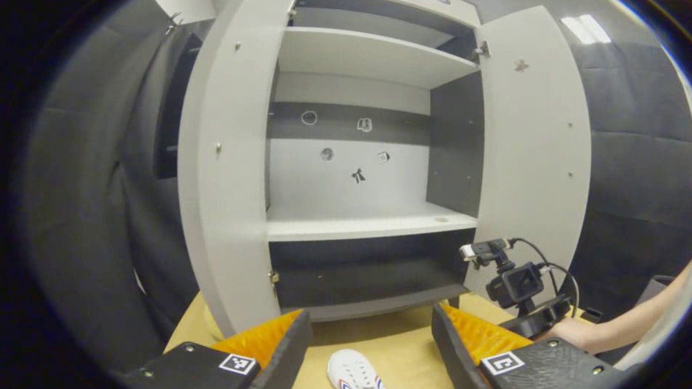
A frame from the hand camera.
pixel (305, 266) depth	0.640 metres.
pixel (459, 352) z-depth	0.079 metres.
pixel (362, 261) depth from viewpoint	0.684 metres.
